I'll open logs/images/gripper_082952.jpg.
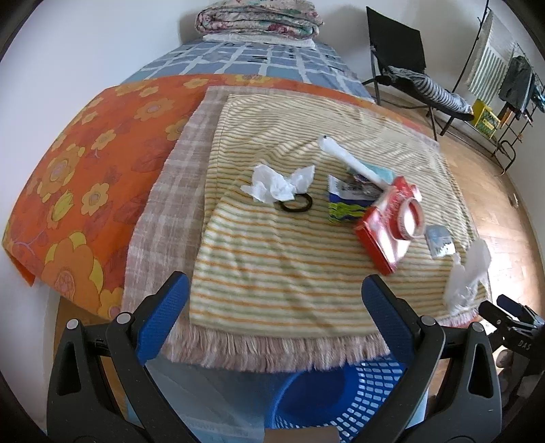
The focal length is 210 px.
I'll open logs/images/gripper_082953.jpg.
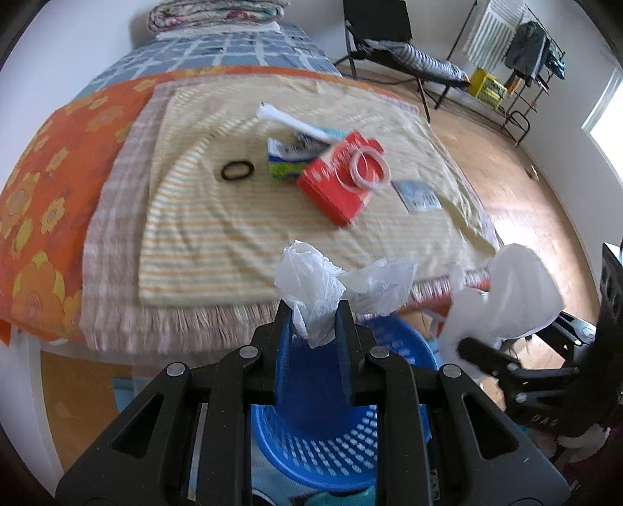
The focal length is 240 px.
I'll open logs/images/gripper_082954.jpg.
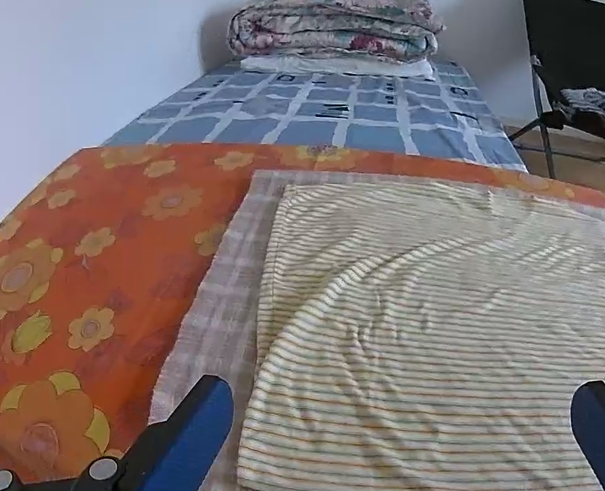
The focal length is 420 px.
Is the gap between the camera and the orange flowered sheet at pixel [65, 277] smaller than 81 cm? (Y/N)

Y

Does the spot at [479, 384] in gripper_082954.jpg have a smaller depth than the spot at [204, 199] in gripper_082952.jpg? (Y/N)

N

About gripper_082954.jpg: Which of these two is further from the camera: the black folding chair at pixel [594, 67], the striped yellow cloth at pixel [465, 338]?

the black folding chair

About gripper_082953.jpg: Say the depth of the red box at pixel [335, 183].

about 26.6 cm

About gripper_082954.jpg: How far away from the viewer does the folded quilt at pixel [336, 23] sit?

about 128.8 cm

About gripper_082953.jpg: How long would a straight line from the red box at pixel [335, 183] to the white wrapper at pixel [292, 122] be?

about 11.3 cm

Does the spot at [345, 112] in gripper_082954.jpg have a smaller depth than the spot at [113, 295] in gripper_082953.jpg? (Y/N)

N

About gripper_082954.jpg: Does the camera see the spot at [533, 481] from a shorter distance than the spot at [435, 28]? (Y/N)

Y

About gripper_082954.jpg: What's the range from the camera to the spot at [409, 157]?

about 74.1 cm

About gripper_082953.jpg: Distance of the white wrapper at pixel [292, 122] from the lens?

about 29.3 cm

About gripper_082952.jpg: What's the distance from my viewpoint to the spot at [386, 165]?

about 35.2 cm

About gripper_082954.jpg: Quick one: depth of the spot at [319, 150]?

about 77.1 cm

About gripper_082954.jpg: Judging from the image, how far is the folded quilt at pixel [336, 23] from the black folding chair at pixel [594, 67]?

about 106.0 cm

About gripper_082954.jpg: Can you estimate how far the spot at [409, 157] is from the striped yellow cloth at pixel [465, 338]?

about 43.9 cm

